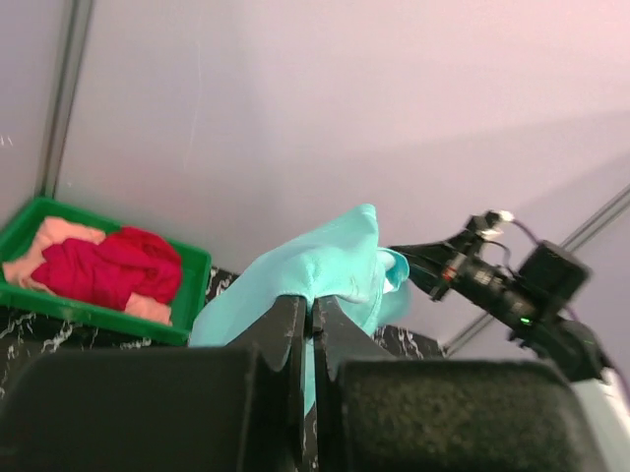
[request] Need to know how long the cloth @ column 134, row 261 is before moving on. Roughly is fine. Answer in a sentence.
[reply] The true length of the cloth @ column 134, row 261, not its pixel size, is 28 cm.
[request] Depth reading at the green tray @ column 16, row 238? Roughly is fine. Answer in a sentence.
[reply] In this image, the depth of the green tray @ column 16, row 238 is roughly 69 cm.
[request] dist the cloth @ column 134, row 261 to the green tray @ column 16, row 238? Roughly is fine. Answer in a sentence.
[reply] From the cloth @ column 134, row 261 to the green tray @ column 16, row 238 it is 20 cm.
